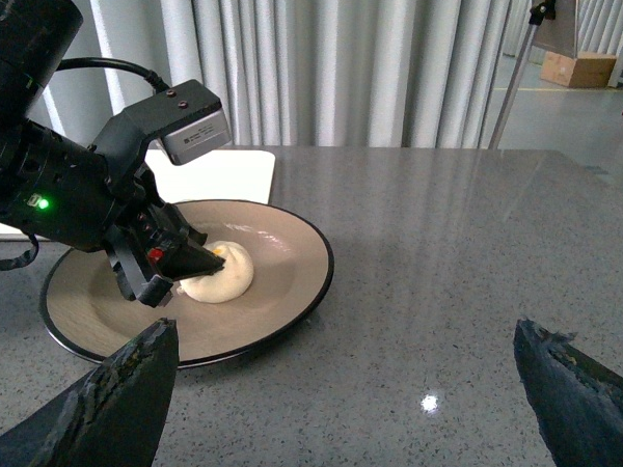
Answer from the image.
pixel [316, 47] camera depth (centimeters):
68.1
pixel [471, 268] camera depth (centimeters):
41.3
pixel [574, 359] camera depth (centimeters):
8.3
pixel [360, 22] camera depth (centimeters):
67.0
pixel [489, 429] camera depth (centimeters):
25.6
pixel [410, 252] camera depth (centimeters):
43.6
